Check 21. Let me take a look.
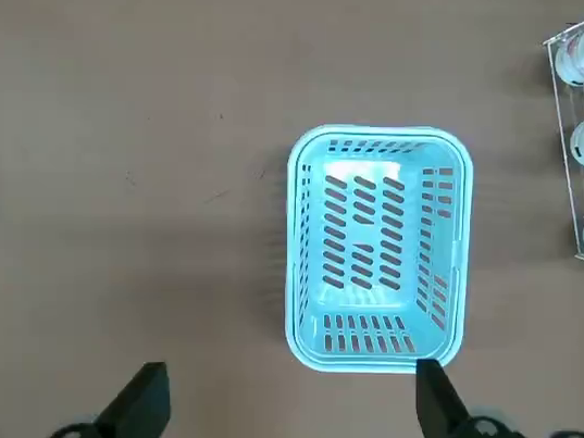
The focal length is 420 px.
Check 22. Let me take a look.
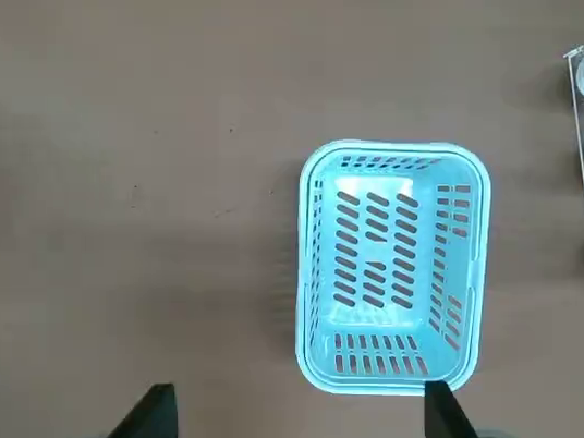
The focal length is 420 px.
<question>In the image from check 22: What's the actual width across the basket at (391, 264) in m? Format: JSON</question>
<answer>{"result_m": 0.200}</answer>
